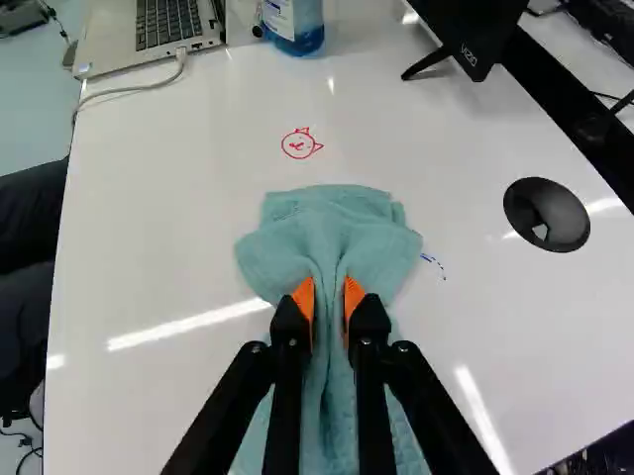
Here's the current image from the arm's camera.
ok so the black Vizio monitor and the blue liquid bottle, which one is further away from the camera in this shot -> The blue liquid bottle, it's more distant.
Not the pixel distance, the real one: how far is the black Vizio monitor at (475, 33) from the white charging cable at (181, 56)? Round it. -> Around 38 cm, point to point.
